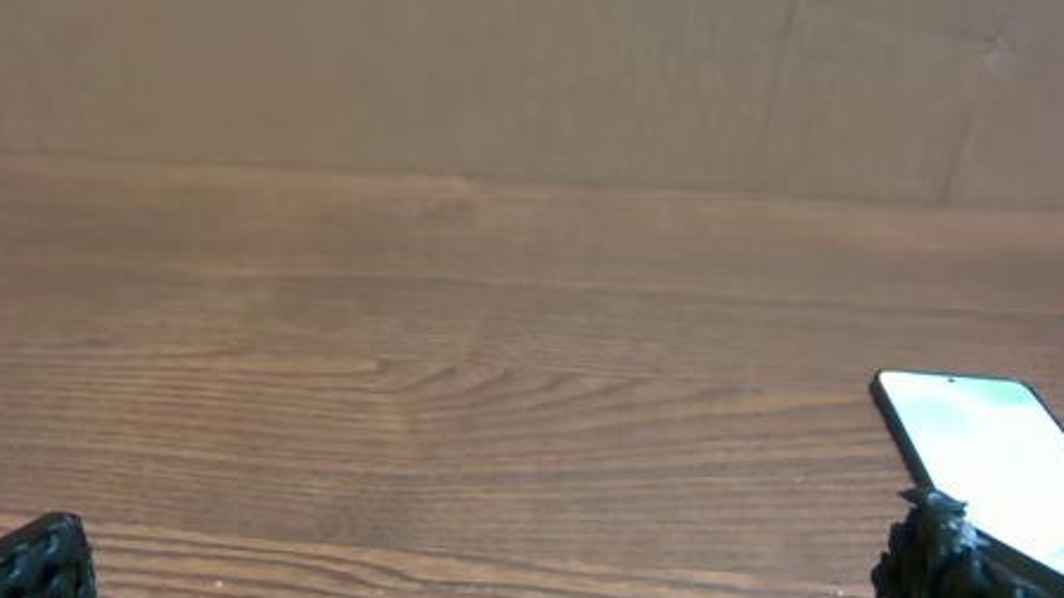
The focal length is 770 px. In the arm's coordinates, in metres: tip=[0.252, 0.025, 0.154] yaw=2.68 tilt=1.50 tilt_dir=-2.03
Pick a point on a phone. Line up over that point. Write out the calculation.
Phone: pixel (991, 449)
Where the gripper would land: below the image
Error right in the image ≈ 0.240 m
Error up in the image ≈ 0.194 m
Image right, in the arm's axes = (cos(yaw), sin(yaw)) = (cos(2.68), sin(2.68)) = (-0.895, 0.445)
Image up, in the arm's axes = (-sin(yaw), cos(yaw)) = (-0.445, -0.895)
Move = error right × image right + error up × image up = 0.240 × (-0.895, 0.445) + 0.194 × (-0.445, -0.895) = (-0.301, -0.067) m
New position = tip + move = (0.252, 0.025) + (-0.301, -0.067) = (-0.049, -0.042) m
Distance to move = √((-0.301)² + (-0.067)²) = 0.308 m
Lined up already (within 0.02 m)? 0.308 ≥ 0.02, so no
